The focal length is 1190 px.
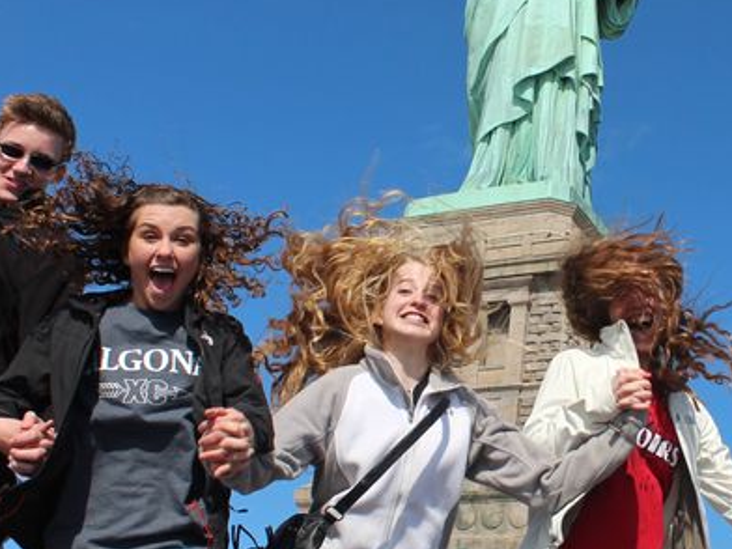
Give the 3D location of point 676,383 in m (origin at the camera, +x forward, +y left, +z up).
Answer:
(4.59, -1.22, -0.43)

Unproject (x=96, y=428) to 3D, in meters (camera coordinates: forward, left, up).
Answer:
(3.77, 0.83, -0.48)

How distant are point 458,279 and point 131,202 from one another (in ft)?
3.86

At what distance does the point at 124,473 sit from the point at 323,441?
641 mm

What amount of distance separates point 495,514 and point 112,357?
1121 cm

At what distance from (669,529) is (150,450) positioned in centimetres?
197

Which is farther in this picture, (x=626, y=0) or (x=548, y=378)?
(x=626, y=0)

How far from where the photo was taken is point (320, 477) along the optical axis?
159 inches

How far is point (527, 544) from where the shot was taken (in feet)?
13.8

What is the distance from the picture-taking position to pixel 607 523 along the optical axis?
4.21m

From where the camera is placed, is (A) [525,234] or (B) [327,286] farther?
(A) [525,234]

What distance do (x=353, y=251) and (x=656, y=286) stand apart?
3.84 feet

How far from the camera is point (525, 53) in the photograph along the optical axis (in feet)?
59.7

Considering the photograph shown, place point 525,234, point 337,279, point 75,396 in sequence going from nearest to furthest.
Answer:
point 75,396 → point 337,279 → point 525,234

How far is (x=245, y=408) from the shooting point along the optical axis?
12.0ft

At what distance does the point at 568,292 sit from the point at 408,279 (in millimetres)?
809

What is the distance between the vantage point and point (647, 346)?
458cm

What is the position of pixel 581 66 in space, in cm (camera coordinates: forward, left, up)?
(1819, -333, 321)

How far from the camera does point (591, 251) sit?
4681 millimetres

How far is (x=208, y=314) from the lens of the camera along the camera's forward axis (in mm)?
4063

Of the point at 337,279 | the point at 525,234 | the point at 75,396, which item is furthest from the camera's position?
the point at 525,234

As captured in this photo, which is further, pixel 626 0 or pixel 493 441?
pixel 626 0

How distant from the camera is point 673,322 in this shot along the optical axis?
15.0 feet
